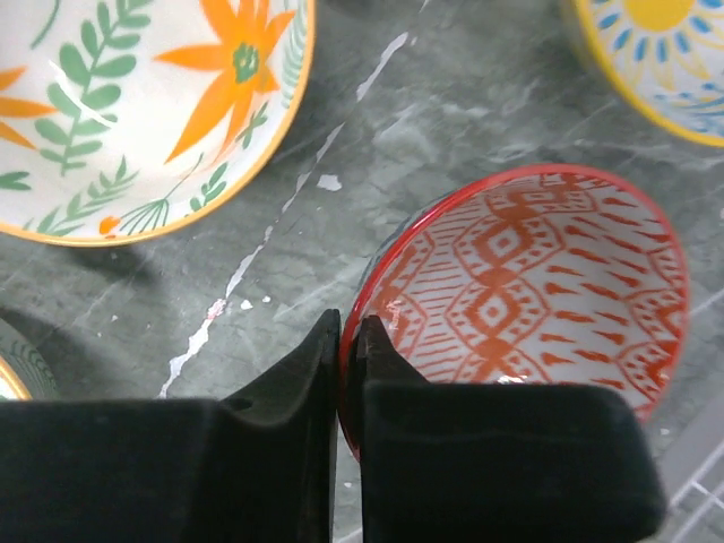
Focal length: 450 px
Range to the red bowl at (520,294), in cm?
About 17 cm.
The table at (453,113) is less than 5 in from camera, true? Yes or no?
No.
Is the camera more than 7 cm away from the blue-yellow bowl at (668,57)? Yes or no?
Yes.
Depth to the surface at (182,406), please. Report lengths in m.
About 0.03 m.
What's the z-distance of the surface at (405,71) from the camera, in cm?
About 17 cm.
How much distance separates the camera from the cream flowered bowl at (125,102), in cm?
About 15 cm.
